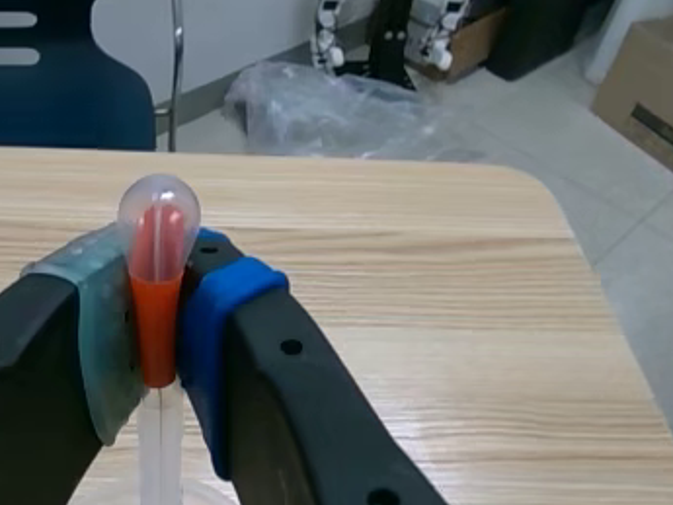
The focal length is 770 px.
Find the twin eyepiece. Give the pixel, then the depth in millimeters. Twin eyepiece not found.
How far back from the lens is pixel column 488, row 141? 1745 mm.
Depth reading at pixel column 613, row 398? 423 mm.
